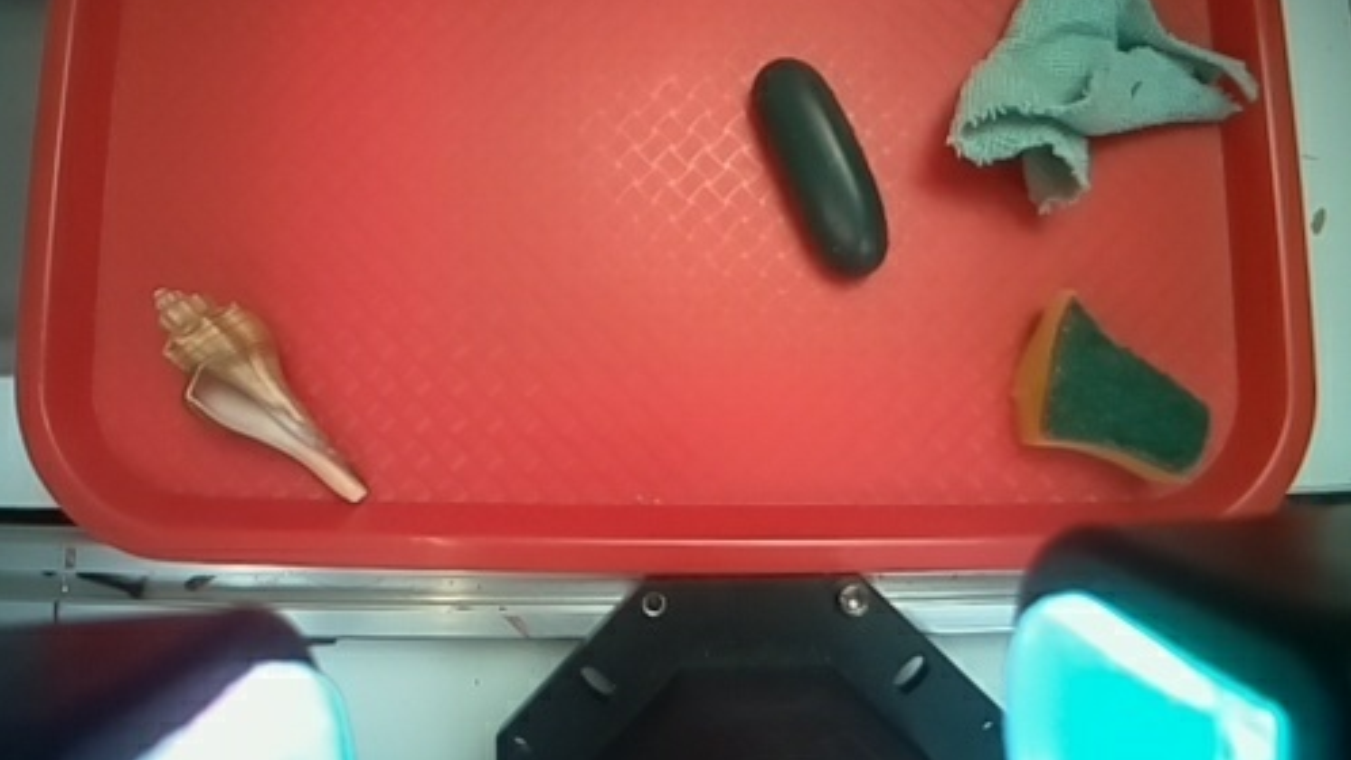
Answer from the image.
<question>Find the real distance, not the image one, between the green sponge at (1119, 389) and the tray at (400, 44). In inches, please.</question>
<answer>My estimate is 10.2 inches.</answer>
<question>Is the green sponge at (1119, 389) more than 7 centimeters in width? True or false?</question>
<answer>False.</answer>
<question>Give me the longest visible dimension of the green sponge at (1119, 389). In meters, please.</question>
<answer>0.060 meters.</answer>
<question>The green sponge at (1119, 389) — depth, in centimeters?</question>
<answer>About 26.9 centimeters.</answer>
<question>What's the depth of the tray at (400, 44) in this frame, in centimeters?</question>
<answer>Maybe 30.5 centimeters.</answer>
